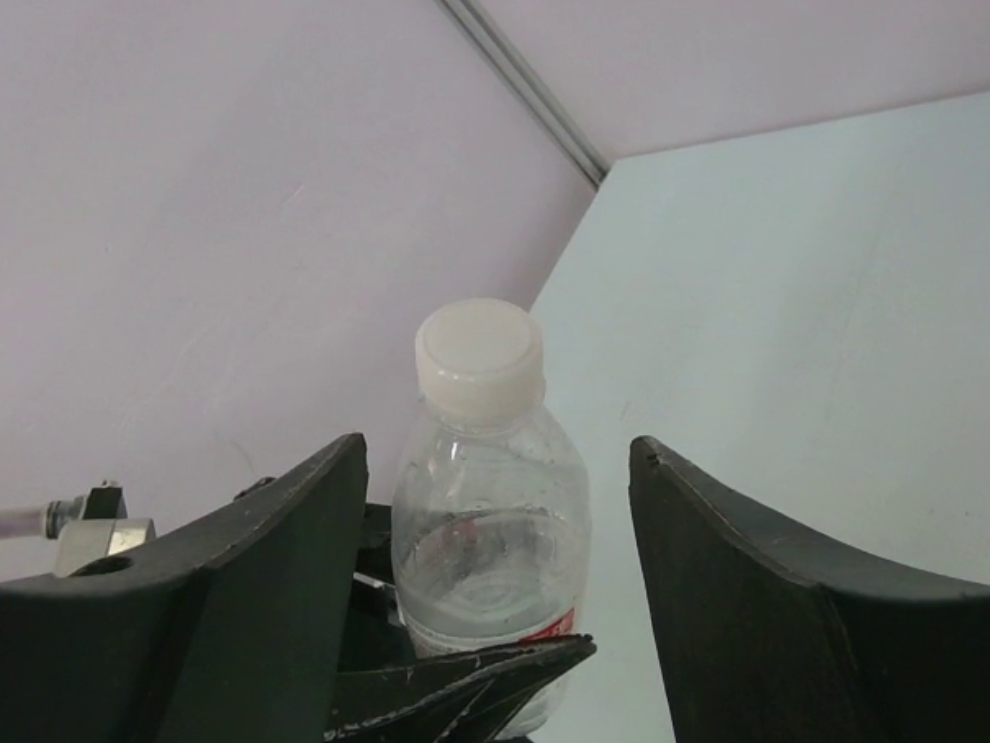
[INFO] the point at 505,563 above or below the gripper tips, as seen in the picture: below
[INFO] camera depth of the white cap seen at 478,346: 16.3 cm
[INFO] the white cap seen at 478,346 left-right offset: 0.5 cm to the left
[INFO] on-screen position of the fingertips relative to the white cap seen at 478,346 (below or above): below
